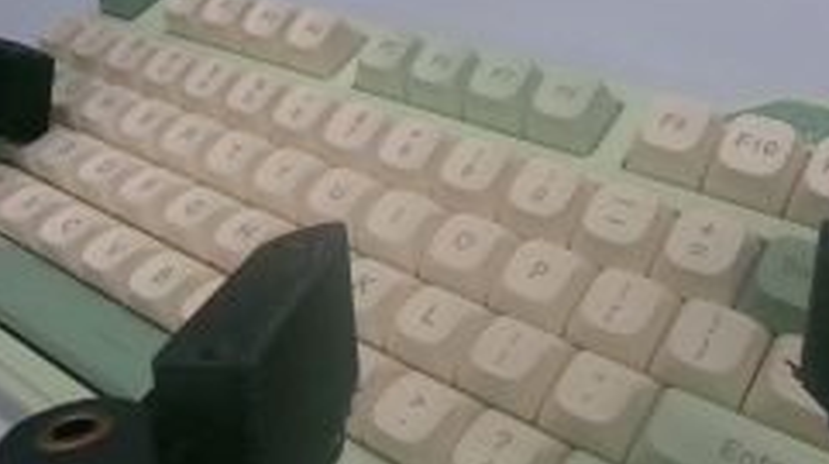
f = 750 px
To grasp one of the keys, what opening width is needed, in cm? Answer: Approximately 1.7 cm.
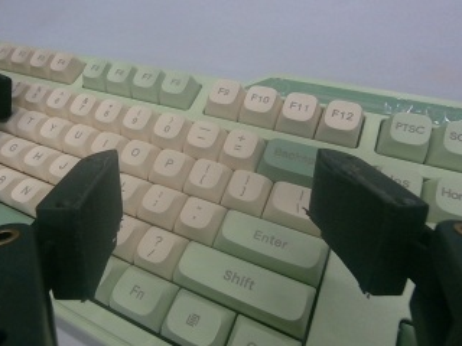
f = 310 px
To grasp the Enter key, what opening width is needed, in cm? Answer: Approximately 1.6 cm.
